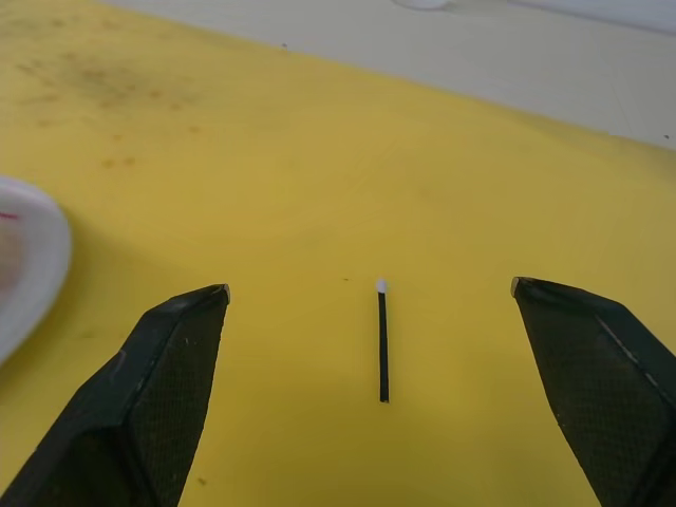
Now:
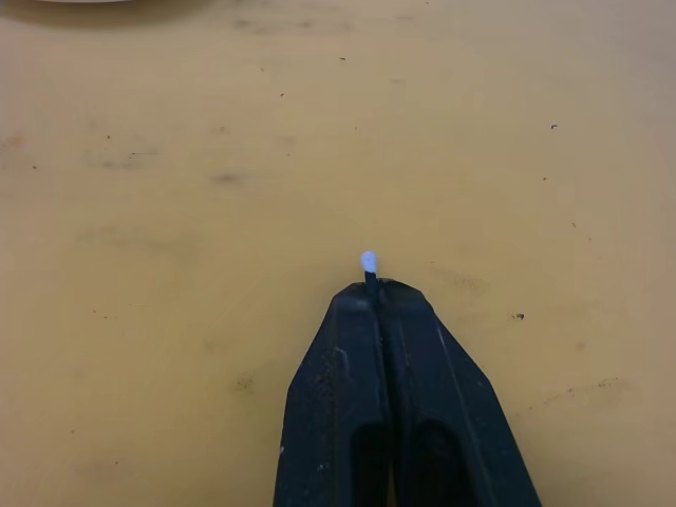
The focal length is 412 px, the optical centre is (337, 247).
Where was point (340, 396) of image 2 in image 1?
on the gripper
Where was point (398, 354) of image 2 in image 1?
on the gripper
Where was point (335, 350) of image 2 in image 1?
on the gripper
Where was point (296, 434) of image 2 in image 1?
on the gripper
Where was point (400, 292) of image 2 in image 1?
on the gripper
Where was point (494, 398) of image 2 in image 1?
on the gripper
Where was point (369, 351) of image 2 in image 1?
on the gripper
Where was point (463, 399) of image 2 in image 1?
on the gripper
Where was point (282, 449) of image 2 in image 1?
on the gripper
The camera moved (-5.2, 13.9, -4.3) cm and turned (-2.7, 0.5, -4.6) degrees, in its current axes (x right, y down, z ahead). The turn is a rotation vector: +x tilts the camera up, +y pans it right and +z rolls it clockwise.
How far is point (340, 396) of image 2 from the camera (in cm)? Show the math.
Same point in image 1: it moves with the camera, so can't triangulate
Estimated depth ≈ 6.2 cm
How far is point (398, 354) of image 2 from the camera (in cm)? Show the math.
Same point in image 1: it moves with the camera, so can't triangulate
Estimated depth ≈ 7.0 cm
